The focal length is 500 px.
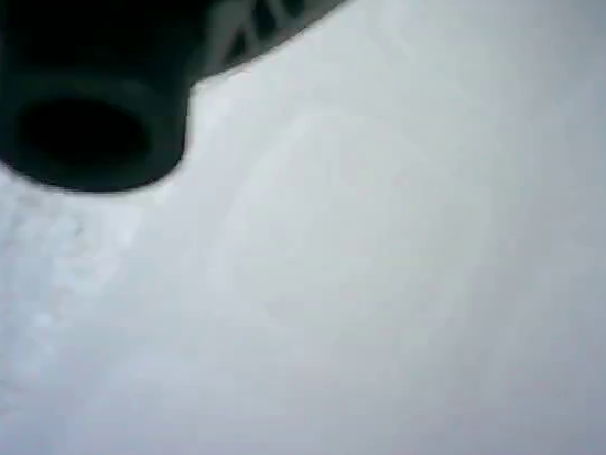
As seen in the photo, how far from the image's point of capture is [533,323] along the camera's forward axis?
10.72 inches

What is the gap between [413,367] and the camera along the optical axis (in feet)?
0.894

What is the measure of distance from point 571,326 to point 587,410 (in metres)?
0.053

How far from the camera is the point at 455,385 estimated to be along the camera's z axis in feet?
0.903

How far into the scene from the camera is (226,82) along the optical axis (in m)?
0.248

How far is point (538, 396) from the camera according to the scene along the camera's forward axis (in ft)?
0.913

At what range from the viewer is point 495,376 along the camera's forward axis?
0.276m

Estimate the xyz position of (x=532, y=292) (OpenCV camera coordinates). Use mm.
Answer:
(127, 36, 270)

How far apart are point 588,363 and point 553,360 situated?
2.1 centimetres

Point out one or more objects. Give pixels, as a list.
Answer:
- black sleeve (80, 122)

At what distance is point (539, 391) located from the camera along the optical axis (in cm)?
27.8

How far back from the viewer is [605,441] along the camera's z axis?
0.284 meters

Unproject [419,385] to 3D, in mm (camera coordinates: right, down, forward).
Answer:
(65, 88, 274)
